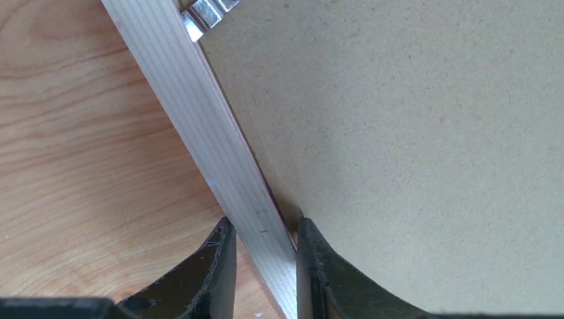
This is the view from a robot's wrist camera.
**Question:** What's the distance from my viewpoint to the surface at [38, 281]?
**Answer:** 146 mm

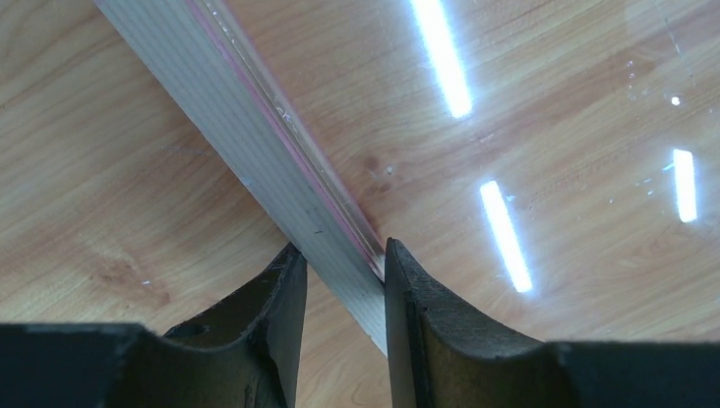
**Question:** What's the distance from my viewpoint to the surface at [595, 150]?
**Answer:** 158 mm

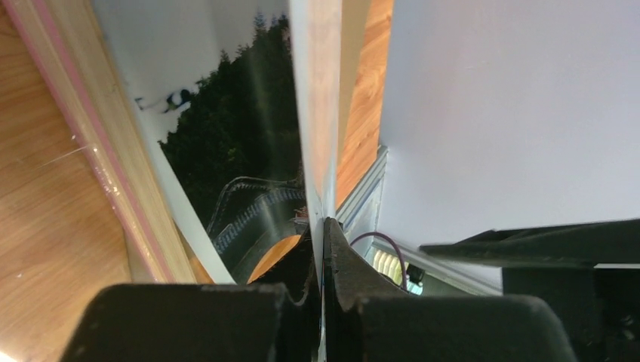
**Question:** What's the distance from my viewpoint to the surface at [245, 169]?
**Answer:** 277 mm

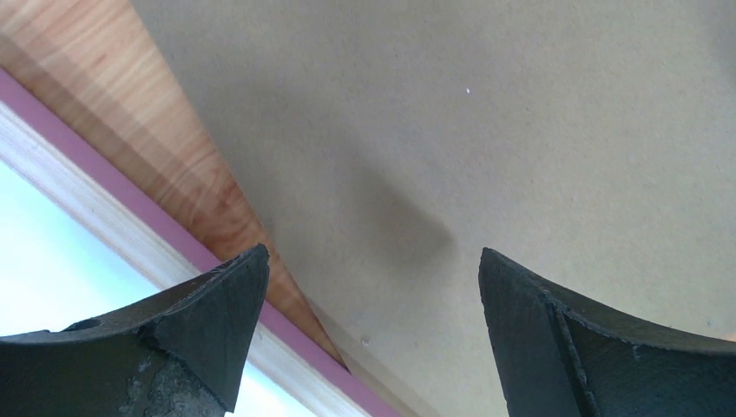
**Question:** What's the distance from my viewpoint to the surface at [410, 48]?
**Answer:** 152 mm

